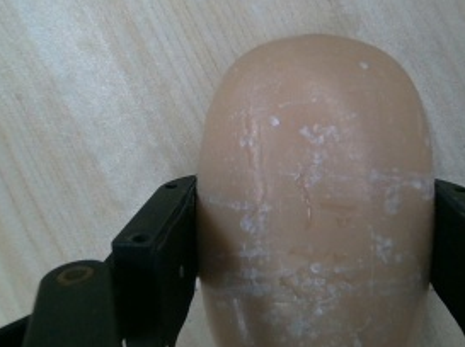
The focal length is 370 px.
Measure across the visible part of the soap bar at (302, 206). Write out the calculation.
Real size ≈ 4.9 cm
Endpoints: (198, 206), (431, 206)
Apparent size = 431 − 198 = 233 px
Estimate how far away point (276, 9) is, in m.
0.103
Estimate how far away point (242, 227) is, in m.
0.073
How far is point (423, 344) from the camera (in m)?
0.113
